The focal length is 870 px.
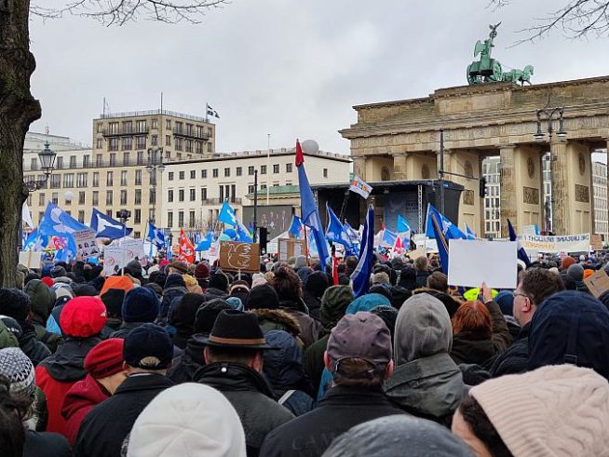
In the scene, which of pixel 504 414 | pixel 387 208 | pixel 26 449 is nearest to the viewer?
pixel 504 414

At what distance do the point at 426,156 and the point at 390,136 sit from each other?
12.0ft

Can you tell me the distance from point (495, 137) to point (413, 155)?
8045mm

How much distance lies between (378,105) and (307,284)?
6919cm

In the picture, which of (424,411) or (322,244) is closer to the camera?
(424,411)

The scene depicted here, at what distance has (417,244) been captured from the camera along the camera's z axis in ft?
121

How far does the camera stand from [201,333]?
5.28m

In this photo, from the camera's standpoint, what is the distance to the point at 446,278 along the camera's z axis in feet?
30.8

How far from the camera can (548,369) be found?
7.02 ft

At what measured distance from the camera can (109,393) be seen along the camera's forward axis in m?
4.45

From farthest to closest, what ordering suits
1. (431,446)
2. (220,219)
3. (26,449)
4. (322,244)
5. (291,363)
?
(220,219), (322,244), (291,363), (26,449), (431,446)

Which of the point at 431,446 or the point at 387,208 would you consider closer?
the point at 431,446

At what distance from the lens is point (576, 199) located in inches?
2767

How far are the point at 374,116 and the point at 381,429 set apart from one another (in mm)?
77948

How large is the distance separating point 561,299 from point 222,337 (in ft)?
5.25

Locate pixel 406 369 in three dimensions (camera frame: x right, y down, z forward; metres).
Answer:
(0.44, 0.61, 3.80)

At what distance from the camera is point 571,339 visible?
4.02 meters

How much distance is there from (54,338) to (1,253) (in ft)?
2.81

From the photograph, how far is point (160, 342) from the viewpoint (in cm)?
423

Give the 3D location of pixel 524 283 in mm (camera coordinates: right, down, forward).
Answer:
(1493, 370, 5882)

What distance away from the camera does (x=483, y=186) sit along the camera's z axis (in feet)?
153

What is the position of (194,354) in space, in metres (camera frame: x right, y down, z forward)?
(-0.65, 0.73, 5.20)

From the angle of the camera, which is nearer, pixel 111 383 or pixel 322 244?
pixel 111 383
